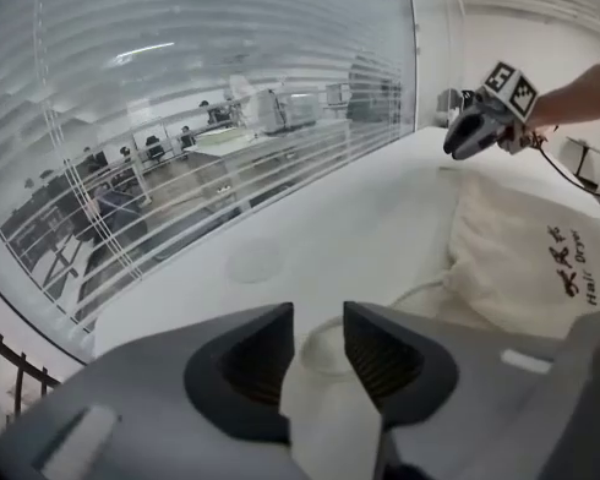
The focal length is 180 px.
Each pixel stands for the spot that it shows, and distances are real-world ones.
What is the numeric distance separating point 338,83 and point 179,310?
0.426 m

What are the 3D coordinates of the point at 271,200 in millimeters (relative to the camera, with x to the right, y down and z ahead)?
(-43, -59, 270)

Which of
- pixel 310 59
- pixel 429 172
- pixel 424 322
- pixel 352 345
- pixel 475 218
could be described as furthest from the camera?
pixel 429 172

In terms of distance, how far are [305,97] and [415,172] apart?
0.249m

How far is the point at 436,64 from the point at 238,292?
1.204m

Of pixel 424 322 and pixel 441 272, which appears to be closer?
pixel 424 322

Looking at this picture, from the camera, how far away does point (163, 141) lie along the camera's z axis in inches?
6.34

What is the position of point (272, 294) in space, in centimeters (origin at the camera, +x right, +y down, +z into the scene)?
(-2.3, 4.6, 15.4)

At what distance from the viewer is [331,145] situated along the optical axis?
32.4 cm

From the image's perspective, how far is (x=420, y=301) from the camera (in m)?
0.123

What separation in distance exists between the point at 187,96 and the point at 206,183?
0.341 ft

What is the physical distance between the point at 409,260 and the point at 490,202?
19.6cm

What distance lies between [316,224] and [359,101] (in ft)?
1.085

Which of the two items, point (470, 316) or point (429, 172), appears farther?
point (429, 172)

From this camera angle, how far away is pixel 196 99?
0.162 meters

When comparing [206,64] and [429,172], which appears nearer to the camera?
[206,64]

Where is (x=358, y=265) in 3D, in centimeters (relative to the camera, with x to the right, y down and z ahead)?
(5.2, 2.4, 16.3)

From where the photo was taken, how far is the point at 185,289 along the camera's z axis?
0.169 meters

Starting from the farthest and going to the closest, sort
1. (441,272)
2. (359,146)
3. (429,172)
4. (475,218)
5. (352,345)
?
(359,146), (429,172), (475,218), (441,272), (352,345)

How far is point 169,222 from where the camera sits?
0.195 meters

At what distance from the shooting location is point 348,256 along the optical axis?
0.173 meters

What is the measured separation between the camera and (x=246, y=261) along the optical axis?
7.38 inches

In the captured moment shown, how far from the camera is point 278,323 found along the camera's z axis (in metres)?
0.086
